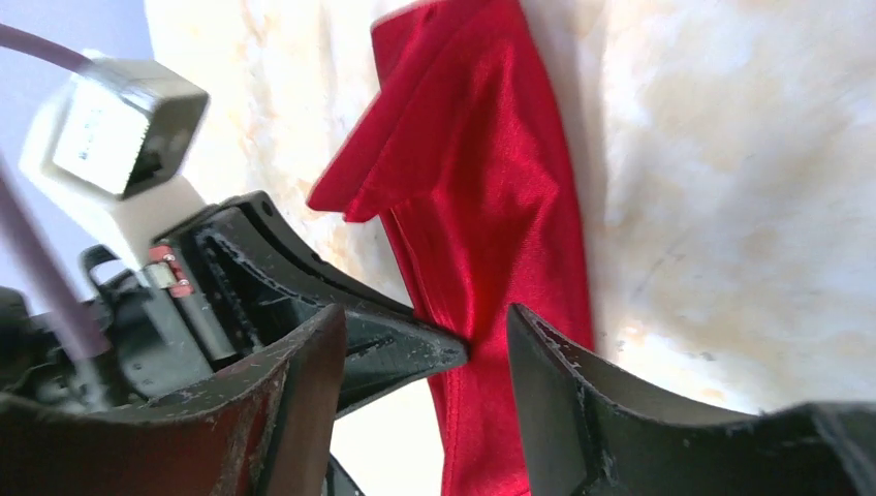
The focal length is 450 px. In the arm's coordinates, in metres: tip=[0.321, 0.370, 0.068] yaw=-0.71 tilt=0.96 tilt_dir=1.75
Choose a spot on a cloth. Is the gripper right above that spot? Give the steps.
Cloth: at (451, 165)
Going straight down, the gripper lands at: (510, 279)
Error right in the image ≈ -0.029 m
Error up in the image ≈ 0.041 m
Image right, in the arm's axes = (cos(yaw), sin(yaw)) = (cos(-0.71), sin(-0.71)) = (0.758, -0.652)
Image up, in the arm's axes = (-sin(yaw), cos(yaw)) = (0.652, 0.758)
Move = error right · image right + error up · image up = -0.029 · (0.758, -0.652) + 0.041 · (0.652, 0.758) = (0.005, 0.050) m
Goal = tip + move = (0.321, 0.370) + (0.005, 0.050) = (0.326, 0.420) m
Length of the move = √(0.005² + 0.050²) = 0.050 m
Lined up (within 0.02 m)? 0.050 ≥ 0.02, so no
